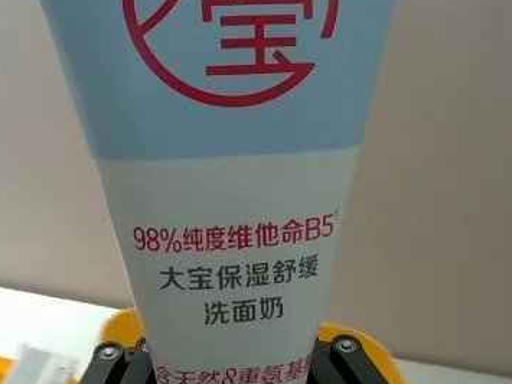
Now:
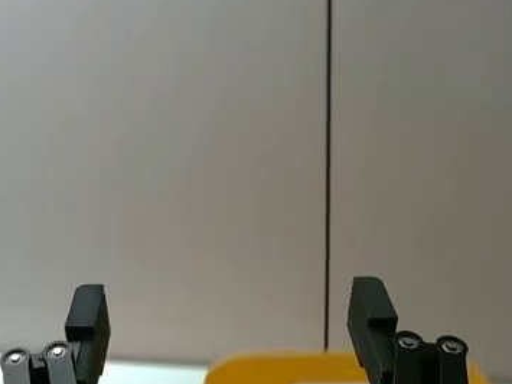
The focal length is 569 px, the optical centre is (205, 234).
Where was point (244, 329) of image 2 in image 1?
hidden
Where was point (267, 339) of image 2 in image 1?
hidden
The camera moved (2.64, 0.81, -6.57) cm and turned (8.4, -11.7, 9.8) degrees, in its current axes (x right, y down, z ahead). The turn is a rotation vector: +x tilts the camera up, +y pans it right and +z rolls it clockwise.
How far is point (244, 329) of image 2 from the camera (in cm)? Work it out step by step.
In image 1: hidden, so can't triangulate
Estimated depth ≈ 59.2 cm
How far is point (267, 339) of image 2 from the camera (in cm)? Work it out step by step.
In image 1: hidden, so can't triangulate
Estimated depth ≈ 60.1 cm
